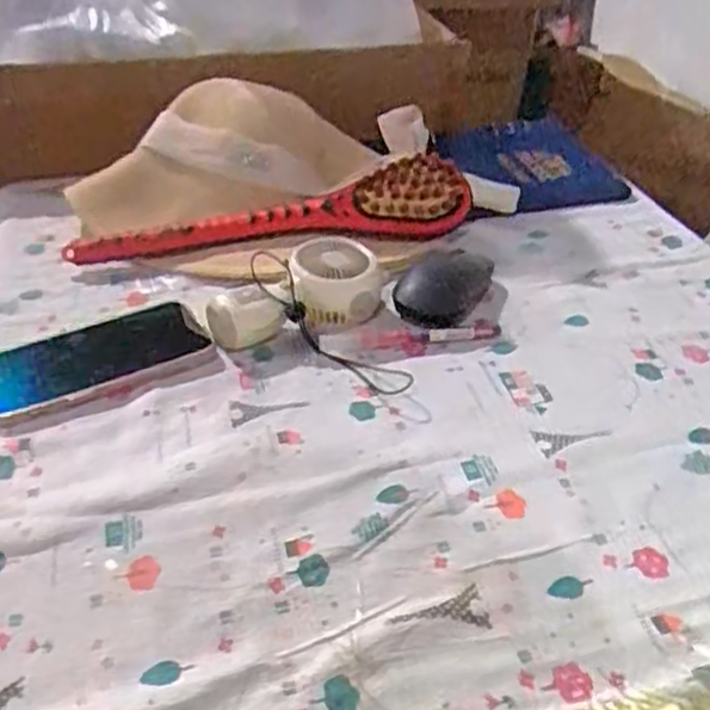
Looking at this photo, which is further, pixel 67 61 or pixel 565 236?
pixel 67 61

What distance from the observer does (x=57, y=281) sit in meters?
0.668

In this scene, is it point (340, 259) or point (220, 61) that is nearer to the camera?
point (340, 259)

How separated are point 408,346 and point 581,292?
0.164 metres

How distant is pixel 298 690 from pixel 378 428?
0.196m

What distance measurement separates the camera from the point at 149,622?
38.8 centimetres

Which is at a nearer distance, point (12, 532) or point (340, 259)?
point (12, 532)

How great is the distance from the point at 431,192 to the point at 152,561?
417 mm

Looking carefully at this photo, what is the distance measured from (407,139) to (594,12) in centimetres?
130.5

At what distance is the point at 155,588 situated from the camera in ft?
1.330

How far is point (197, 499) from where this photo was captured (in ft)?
1.501

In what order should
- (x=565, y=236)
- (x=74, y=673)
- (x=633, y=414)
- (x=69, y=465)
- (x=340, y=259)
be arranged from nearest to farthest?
(x=74, y=673), (x=69, y=465), (x=633, y=414), (x=340, y=259), (x=565, y=236)

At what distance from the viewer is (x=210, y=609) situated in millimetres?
395

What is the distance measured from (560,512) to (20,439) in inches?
13.08

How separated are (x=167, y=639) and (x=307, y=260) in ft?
1.030

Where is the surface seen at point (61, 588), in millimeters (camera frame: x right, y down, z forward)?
(-154, 122, 402)

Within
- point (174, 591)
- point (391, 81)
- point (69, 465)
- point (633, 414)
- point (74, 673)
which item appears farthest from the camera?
point (391, 81)

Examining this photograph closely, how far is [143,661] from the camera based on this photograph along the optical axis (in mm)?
367

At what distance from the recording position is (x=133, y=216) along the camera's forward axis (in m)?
0.755

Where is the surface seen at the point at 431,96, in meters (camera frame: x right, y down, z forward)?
(0.090, -0.308, 1.016)

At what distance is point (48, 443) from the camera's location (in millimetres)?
494

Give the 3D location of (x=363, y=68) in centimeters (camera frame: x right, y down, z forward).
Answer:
(0.8, -31.4, 93.4)

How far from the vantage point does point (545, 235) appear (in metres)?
0.741
